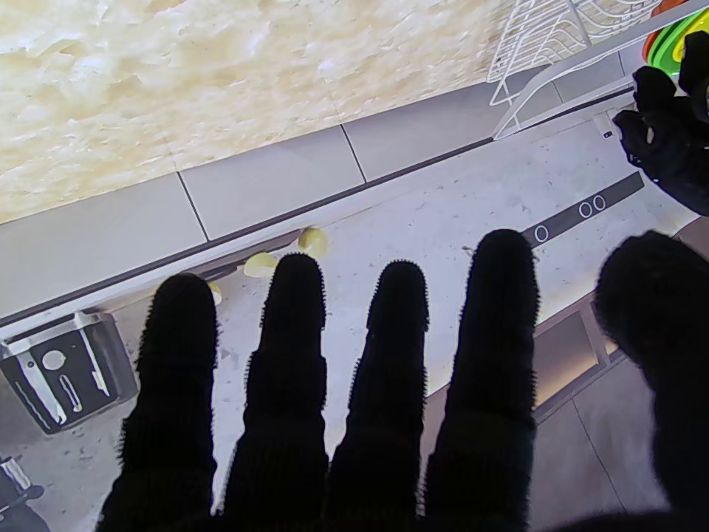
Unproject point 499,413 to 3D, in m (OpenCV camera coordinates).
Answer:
(0.031, 0.031, 0.085)

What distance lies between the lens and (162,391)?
89 millimetres

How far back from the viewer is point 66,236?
1.444ft

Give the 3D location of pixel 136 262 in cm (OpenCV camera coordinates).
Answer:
(-24.4, -0.4, 46.0)

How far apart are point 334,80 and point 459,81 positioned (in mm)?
254

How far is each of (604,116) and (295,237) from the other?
0.711 meters

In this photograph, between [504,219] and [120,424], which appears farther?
[504,219]

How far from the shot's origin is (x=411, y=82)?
1.685ft

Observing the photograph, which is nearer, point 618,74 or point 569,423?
point 569,423

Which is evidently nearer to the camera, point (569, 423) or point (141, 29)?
point (141, 29)

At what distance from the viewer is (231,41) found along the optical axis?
27.7 cm

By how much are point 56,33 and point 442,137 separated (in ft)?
1.732

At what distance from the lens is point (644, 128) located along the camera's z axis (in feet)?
0.707

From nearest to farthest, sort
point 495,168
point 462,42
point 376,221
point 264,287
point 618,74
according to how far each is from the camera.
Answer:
point 462,42, point 264,287, point 376,221, point 495,168, point 618,74

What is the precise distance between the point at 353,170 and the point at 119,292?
1.083 feet

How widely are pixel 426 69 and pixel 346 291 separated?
303 millimetres

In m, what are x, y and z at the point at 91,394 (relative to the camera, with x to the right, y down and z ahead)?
(-0.277, 0.136, 0.434)

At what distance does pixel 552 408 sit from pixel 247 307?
0.557m

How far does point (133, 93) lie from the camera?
293 mm

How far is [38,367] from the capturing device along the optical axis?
16.32 inches

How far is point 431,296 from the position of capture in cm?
62.3

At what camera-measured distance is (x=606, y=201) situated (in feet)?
2.594

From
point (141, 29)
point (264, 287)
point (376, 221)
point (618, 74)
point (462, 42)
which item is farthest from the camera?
point (618, 74)
